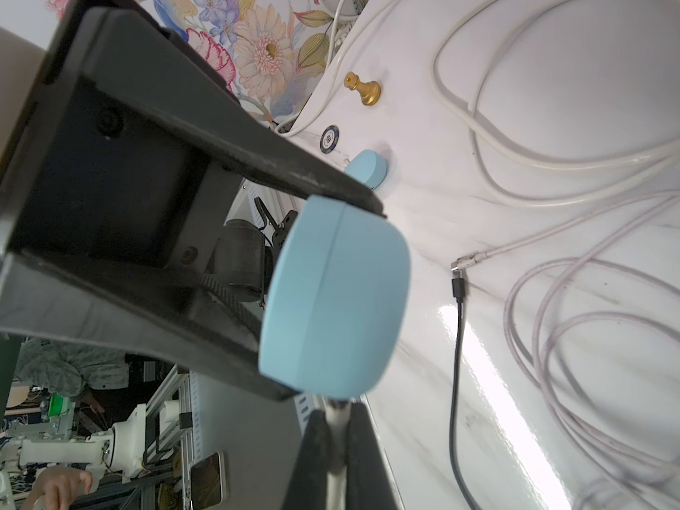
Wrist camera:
### In the end effector's frame, what is the left/right and up/down move toward the blue headset case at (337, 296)?
Right: 0.002 m and up: 0.053 m

